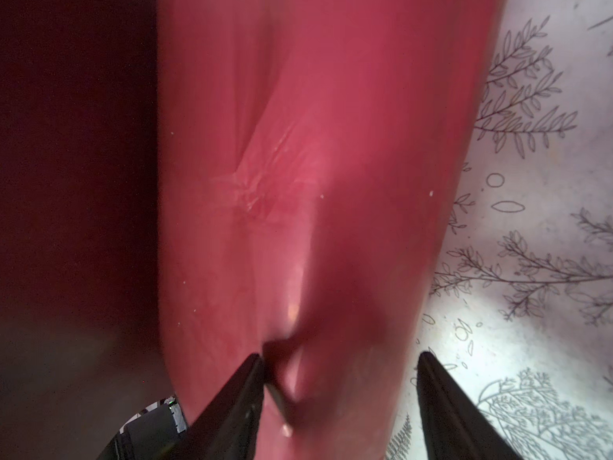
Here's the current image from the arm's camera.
tip-to-paper at column 315, row 151 offset: left by 6 mm, up by 71 mm, forward by 5 mm
